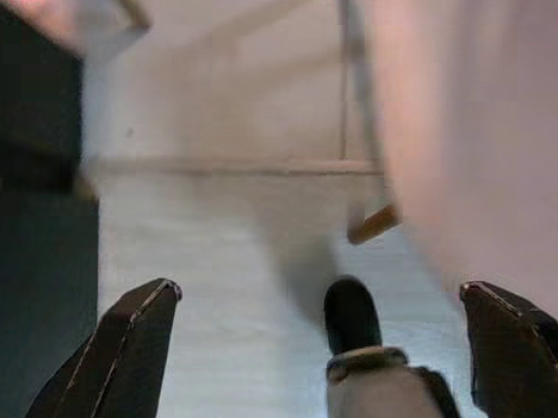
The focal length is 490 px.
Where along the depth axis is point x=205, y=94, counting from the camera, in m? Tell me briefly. 0.635 m from the camera.
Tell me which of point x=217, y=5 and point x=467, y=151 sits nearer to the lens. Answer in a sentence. The closer one is point x=467, y=151.
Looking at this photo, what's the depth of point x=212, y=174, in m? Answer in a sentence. It's about 0.624 m away.
